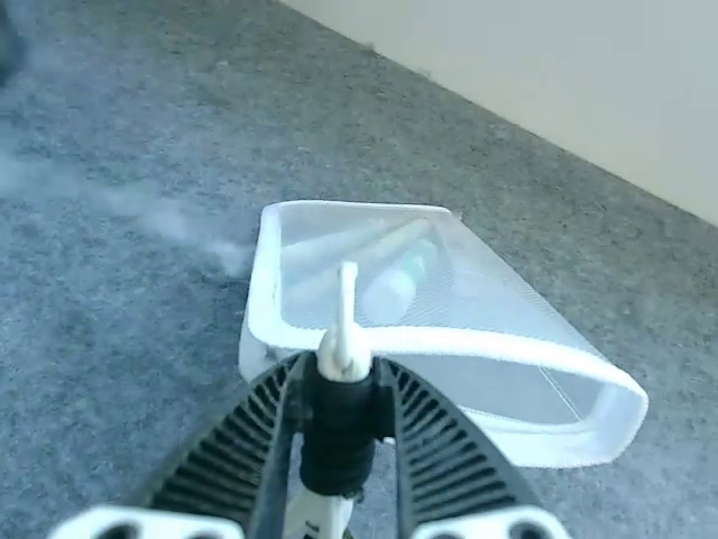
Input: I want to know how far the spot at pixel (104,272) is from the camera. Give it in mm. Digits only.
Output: 275
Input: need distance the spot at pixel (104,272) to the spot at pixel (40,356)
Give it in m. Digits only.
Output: 0.055
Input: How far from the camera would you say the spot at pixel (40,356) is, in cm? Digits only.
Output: 23.8
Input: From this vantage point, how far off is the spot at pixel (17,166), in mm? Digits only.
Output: 306
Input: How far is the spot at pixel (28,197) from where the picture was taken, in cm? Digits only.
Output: 29.4
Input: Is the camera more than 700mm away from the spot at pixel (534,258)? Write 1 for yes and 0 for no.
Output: 0
